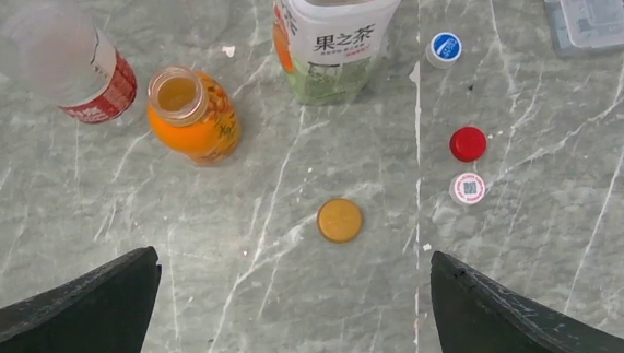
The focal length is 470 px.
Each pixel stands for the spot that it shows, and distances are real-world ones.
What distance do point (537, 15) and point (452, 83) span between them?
0.370 feet

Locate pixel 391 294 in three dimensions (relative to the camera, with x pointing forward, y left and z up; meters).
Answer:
(0.420, -0.072, -0.107)

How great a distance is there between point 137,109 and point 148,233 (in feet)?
0.37

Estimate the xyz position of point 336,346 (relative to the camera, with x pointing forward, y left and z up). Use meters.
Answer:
(0.411, -0.021, -0.152)

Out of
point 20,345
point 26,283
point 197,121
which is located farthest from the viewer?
point 26,283

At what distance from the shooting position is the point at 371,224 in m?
0.43

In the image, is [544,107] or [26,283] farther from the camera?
[544,107]

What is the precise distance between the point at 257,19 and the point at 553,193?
0.33 metres

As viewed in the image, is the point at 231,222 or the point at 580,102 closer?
the point at 231,222

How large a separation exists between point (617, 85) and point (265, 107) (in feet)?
1.13

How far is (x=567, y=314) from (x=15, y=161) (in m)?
0.52

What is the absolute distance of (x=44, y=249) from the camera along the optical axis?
41.5 cm

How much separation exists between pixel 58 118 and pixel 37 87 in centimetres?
13.7

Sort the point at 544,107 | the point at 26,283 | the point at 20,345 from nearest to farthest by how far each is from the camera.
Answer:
the point at 20,345
the point at 26,283
the point at 544,107

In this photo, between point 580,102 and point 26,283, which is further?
point 580,102

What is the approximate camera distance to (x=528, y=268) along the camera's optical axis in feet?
1.41

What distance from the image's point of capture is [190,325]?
40.9cm

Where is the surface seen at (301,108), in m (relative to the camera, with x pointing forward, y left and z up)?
(0.447, 0.010, 0.063)

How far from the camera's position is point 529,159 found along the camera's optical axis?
44.7 centimetres

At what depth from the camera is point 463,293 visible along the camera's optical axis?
0.11 metres

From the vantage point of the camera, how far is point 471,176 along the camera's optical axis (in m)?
0.43

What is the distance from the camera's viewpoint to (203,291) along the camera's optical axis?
0.41 metres

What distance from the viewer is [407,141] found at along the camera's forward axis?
0.45 m
